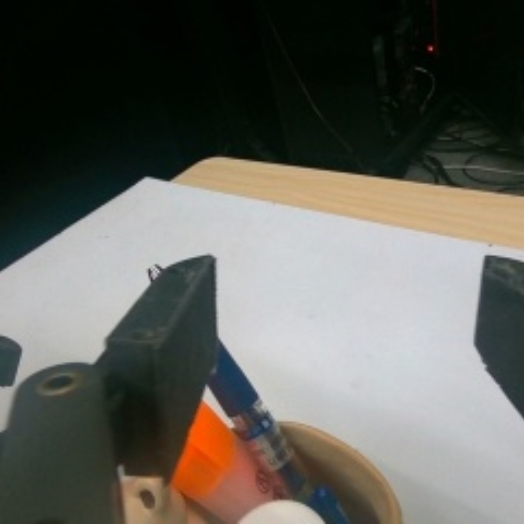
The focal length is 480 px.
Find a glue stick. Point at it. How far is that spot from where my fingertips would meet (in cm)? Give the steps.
Where the fingertips would meet: at (342, 288), depth ≈ 11.2 cm
Glue stick: at (219, 479), depth ≈ 13.4 cm
Forward = object depth − fingertip depth = 13.4 − 11.2 = 2.2 cm
Right of the fingertips ≈ -3.3 cm
Down from the fingertips ≈ 5.5 cm
Total distance = √(forward² + right² + down²) = √(2.2² + (-3.3)² + 5.5²) = 6.8 cm
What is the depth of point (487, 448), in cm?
21.6
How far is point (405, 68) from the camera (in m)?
1.642
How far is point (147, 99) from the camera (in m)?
1.269
